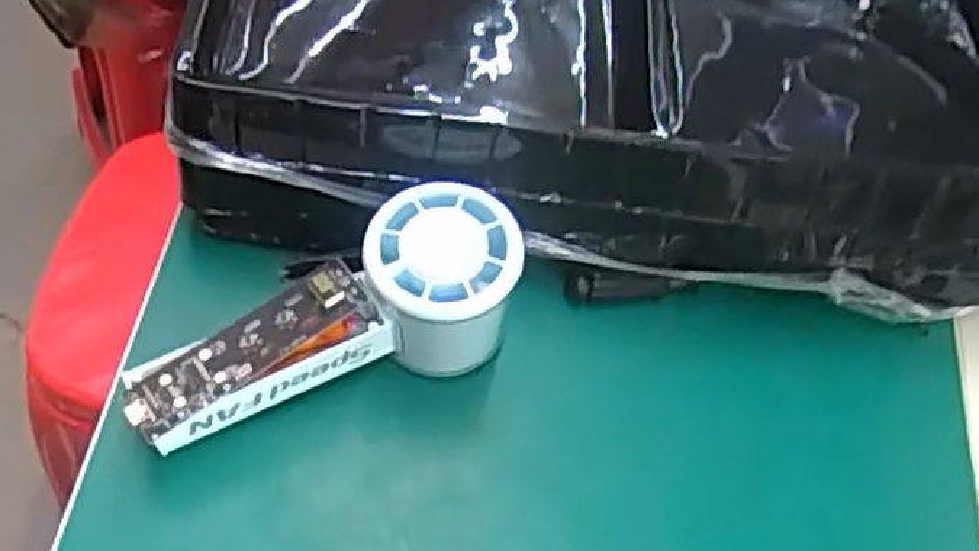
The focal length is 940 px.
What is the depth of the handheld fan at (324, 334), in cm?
35.6
